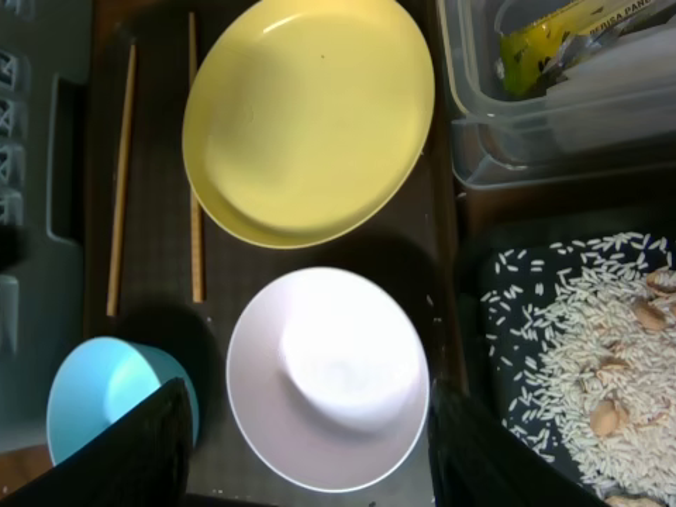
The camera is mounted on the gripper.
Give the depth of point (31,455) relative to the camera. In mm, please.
392

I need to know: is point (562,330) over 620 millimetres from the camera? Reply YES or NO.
NO

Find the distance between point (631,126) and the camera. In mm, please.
241

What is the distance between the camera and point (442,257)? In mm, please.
278

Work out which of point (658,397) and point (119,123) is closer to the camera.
point (658,397)

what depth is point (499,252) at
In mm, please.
265

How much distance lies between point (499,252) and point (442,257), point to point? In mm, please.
31

